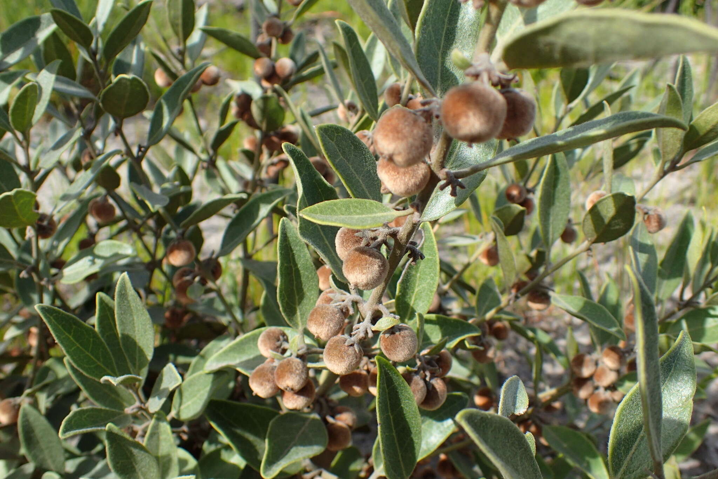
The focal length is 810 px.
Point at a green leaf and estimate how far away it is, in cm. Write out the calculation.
Position in the image: (648, 365)
Endpoints: (635, 271), (656, 465)
Size in the image = √((656 − 635)² + (465 − 271)²) = 195 px
Actual size ≈ 3.9 cm
Distance from the camera = focal length × actual size ÷ size in the image = 810 × 3.9 ÷ 195 = 16.2 cm
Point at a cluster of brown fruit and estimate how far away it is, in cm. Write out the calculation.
Position in the image: (598, 379)
Endpoints: (593, 411), (604, 349)
Size in the image = √((604 − 593)² + (411 − 349)²) = 63 px
Actual size ≈ 2.3 cm
Distance from the camera = focal length × actual size ÷ size in the image = 810 × 2.3 ÷ 63 = 29.6 cm
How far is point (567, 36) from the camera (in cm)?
13.2
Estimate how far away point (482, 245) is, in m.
0.331
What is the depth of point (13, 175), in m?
0.269
